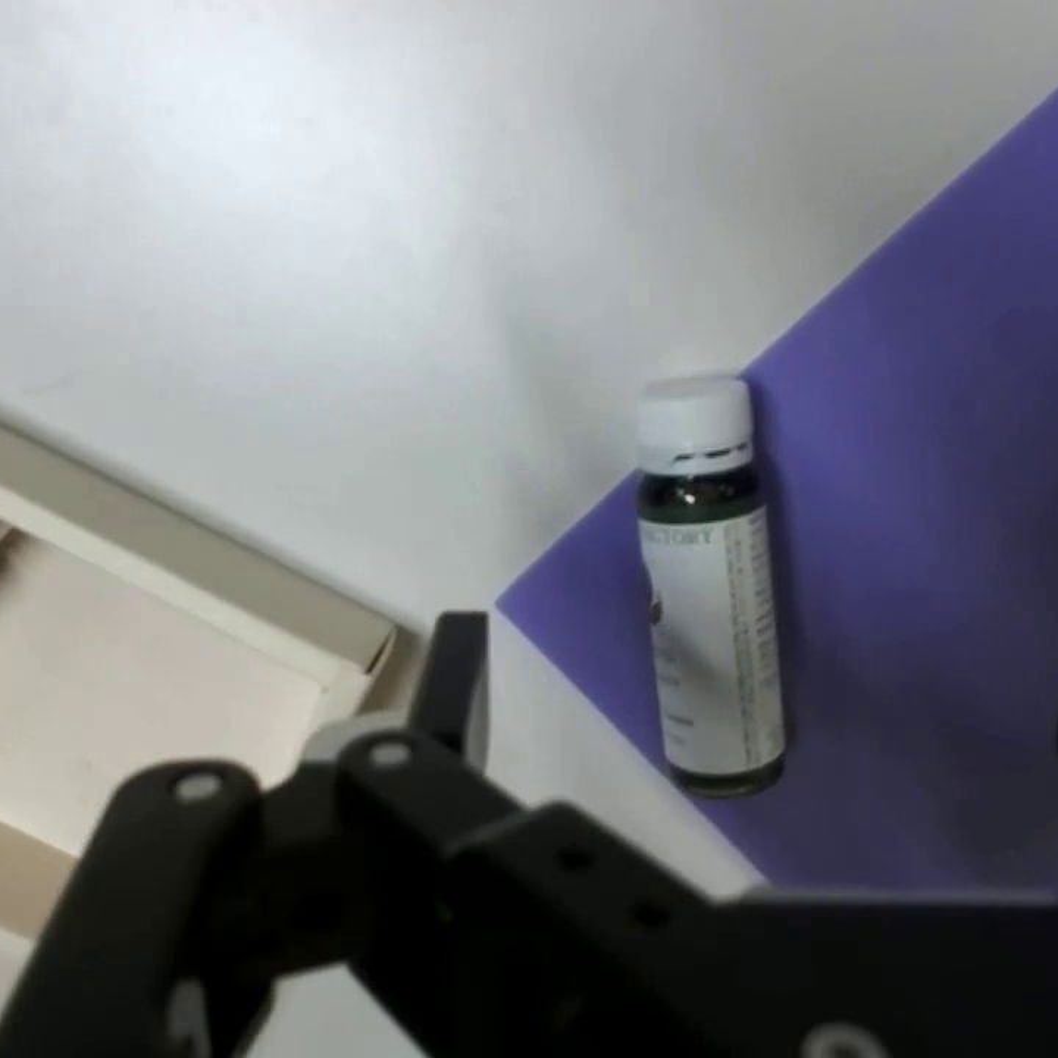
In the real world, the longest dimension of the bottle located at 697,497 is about 8.0 cm.
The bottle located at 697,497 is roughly 2.2 cm across.
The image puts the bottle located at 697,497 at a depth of 19.3 cm.
